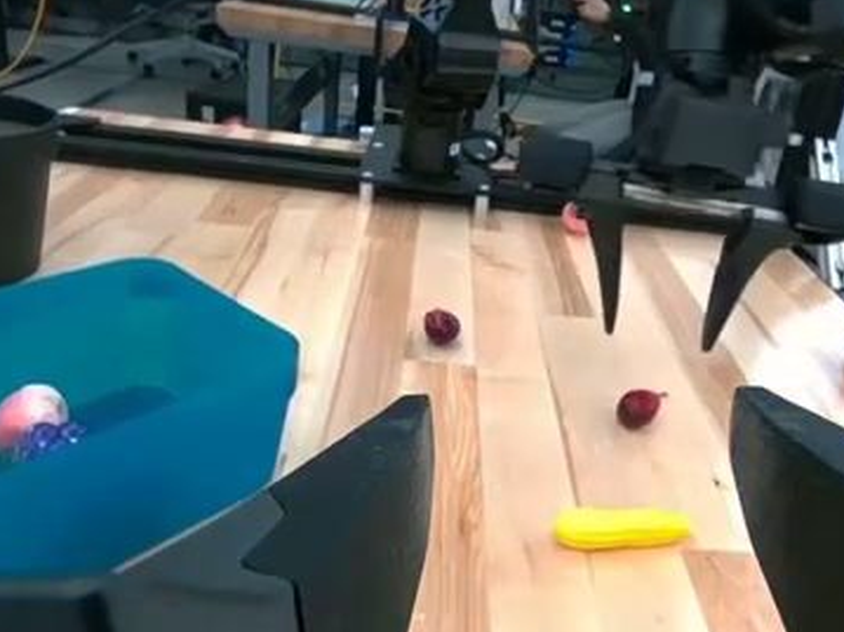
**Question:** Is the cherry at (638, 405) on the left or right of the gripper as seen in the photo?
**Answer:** right

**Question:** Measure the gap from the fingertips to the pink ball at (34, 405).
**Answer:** about 0.305 metres

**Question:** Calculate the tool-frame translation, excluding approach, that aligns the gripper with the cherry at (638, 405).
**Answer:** right: 0.062 metres, then down: 0.152 metres

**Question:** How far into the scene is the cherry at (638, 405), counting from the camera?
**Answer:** about 0.431 metres

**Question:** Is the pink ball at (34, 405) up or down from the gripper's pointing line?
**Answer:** down

